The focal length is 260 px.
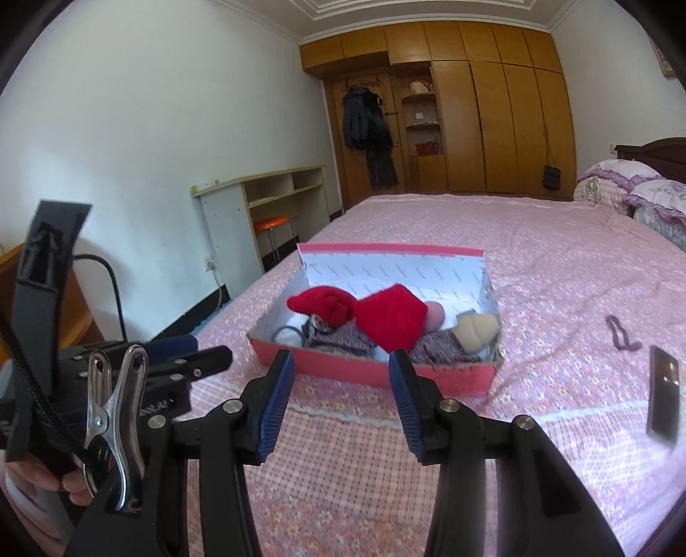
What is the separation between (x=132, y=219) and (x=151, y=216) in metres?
0.122

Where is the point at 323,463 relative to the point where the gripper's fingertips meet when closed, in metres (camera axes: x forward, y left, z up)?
(0.066, 0.018, -0.122)

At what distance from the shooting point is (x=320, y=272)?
0.408 metres

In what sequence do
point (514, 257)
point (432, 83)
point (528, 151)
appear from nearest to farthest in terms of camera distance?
point (514, 257) → point (528, 151) → point (432, 83)

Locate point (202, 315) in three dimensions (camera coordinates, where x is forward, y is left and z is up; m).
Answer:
(1.461, 0.873, -0.185)

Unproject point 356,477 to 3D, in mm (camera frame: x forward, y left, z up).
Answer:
(180, -12, -163)

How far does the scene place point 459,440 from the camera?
2.38 inches

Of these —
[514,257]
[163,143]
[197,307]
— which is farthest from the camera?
[197,307]

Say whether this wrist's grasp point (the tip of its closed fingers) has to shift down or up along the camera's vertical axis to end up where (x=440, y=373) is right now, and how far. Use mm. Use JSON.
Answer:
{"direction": "down", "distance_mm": 43}

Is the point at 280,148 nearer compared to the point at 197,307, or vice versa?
the point at 197,307

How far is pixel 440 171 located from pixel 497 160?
0.683m

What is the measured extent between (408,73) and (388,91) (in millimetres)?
374

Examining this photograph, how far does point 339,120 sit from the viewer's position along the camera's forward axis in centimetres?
302.8

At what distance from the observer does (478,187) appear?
96.77 inches

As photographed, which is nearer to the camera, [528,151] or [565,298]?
[565,298]

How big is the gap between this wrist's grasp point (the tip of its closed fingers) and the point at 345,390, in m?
0.155

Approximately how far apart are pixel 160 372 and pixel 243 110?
7.134ft

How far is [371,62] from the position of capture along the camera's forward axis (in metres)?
2.262

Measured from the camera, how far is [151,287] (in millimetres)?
1121

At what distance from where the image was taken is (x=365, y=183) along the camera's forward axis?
3347mm

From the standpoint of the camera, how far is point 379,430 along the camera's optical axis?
21.9cm

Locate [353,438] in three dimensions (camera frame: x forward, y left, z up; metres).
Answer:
(0.216, -0.010, -0.142)

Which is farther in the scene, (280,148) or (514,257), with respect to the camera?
(280,148)

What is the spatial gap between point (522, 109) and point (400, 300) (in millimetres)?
3175

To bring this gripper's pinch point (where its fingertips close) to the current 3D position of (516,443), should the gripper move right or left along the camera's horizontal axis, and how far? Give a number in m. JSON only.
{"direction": "right", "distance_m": 0.051}

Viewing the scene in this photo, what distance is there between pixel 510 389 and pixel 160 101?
1832 mm

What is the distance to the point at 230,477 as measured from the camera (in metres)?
0.048
